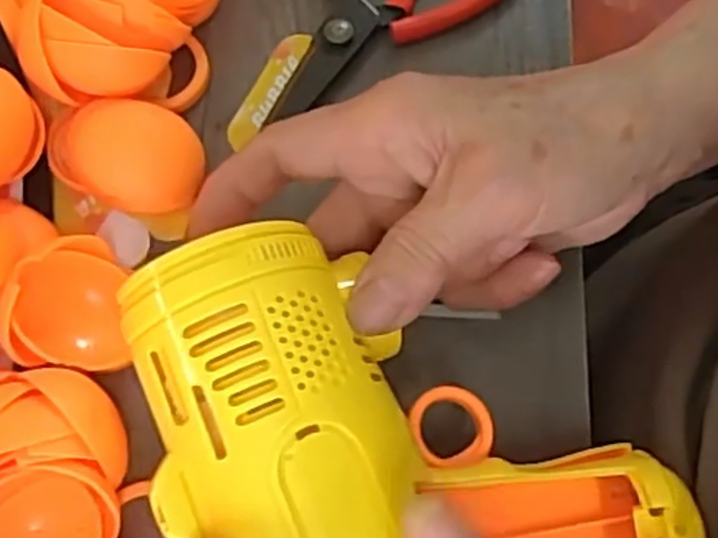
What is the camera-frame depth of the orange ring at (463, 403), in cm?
24.1
